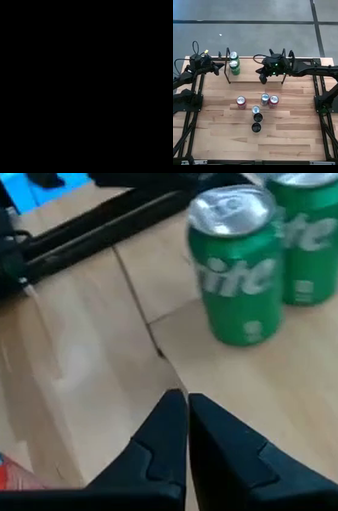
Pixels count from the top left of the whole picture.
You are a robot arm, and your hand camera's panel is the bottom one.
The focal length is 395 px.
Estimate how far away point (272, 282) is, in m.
0.283
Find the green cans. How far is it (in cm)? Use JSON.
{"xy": [277, 235], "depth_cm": 26.0}
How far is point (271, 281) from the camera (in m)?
0.281
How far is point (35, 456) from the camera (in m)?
0.382
